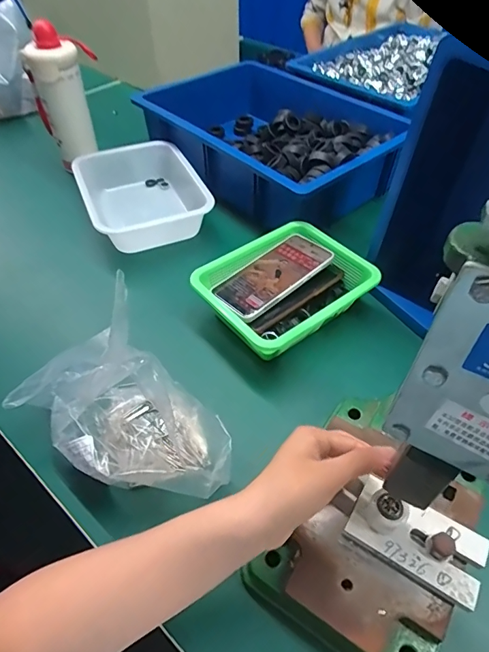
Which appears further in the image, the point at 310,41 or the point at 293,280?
the point at 310,41

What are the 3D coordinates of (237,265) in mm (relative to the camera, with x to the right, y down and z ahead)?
(-10, -81, 576)

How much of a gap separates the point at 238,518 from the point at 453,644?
0.813ft

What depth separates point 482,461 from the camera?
227 millimetres

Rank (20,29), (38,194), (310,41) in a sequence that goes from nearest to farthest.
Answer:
1. (20,29)
2. (38,194)
3. (310,41)

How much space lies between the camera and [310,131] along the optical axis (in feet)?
2.62

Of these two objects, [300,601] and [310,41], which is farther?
[310,41]

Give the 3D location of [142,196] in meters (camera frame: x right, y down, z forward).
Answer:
(-0.185, -0.236, 0.781)

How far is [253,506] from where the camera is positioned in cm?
30.2

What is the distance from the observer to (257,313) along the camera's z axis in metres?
0.52

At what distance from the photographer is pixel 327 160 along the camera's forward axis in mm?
649

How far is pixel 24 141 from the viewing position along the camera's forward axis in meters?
1.02

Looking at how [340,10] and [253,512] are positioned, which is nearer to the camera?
[253,512]

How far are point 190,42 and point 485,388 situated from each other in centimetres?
123.9

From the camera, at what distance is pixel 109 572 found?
30.7 centimetres

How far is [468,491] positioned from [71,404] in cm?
38.0

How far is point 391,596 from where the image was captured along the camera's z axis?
333mm

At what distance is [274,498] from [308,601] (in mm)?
98

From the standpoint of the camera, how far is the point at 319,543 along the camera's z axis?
358 millimetres

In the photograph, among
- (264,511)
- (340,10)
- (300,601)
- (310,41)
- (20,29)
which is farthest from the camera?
(310,41)

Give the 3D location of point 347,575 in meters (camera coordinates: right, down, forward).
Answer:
(0.082, 0.199, 0.341)

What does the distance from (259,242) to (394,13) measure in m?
1.12

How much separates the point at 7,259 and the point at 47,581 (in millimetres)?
1018
